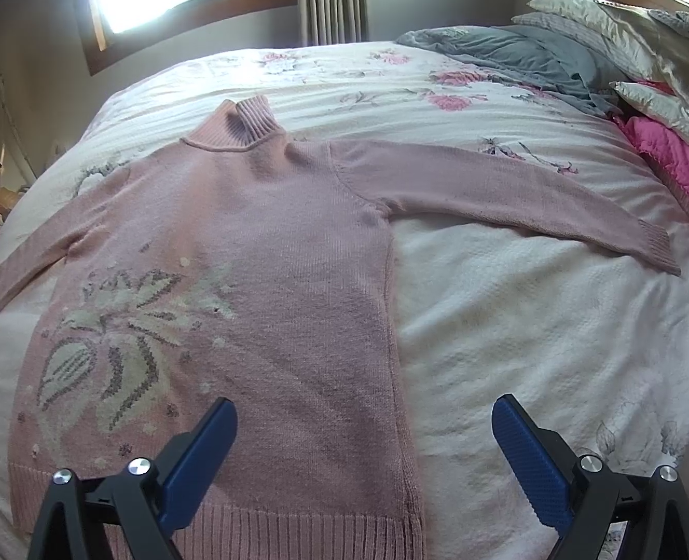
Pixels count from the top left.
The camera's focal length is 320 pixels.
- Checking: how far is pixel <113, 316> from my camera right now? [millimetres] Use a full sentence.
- The distance between the lens and pixel <113, 316> is 256 millimetres.
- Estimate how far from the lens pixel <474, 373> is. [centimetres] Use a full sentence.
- From the viewpoint of this photo, pixel <474, 373> is 23.3 centimetres away.
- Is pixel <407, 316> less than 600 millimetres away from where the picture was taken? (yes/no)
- Yes
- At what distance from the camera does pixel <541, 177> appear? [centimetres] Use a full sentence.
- In camera coordinates, pixel <541, 177> has a depth of 36.4 centimetres.
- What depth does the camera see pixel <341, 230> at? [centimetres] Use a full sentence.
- The camera is separated from pixel <341, 230> by 33.4 centimetres.
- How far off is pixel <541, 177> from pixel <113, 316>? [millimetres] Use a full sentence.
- The Euclidean distance from pixel <113, 316> to pixel <541, 177> measures 543 millimetres.
